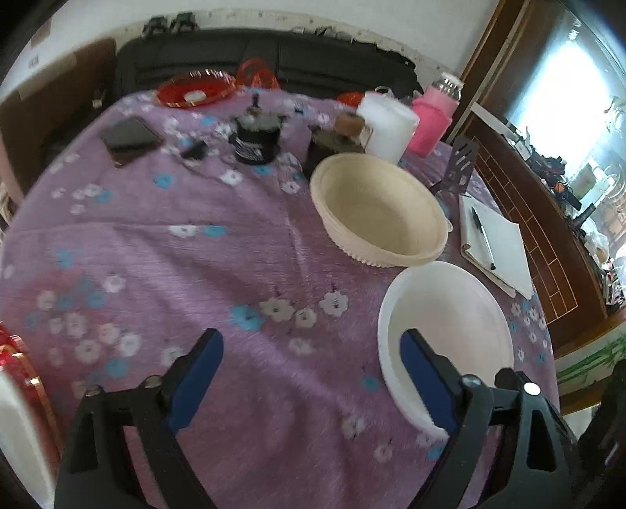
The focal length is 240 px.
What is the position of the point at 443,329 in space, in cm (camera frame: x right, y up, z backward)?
(13.2, -6.6, -20.9)

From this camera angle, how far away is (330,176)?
0.228 meters

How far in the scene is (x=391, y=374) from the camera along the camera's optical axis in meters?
0.135

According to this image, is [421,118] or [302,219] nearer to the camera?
[302,219]

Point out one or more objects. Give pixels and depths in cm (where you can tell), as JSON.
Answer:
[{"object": "red plate", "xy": [23, 376]}, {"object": "white bowl", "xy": [446, 333], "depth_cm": 20.8}]

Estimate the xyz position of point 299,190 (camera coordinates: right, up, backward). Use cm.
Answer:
(-1.4, 8.5, -27.1)

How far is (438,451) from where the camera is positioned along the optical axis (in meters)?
0.148

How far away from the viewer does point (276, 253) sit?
218 mm

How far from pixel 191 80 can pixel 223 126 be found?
22.4cm

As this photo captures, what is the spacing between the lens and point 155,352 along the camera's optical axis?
0.147 meters

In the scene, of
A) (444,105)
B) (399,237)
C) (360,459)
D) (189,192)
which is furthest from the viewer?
(444,105)

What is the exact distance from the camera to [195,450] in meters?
0.117

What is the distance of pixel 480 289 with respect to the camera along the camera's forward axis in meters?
0.194

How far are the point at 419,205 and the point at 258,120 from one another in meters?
0.213

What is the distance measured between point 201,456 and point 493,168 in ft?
4.310

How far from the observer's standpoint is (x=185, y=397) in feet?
0.226

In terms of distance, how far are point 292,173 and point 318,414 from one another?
0.261m
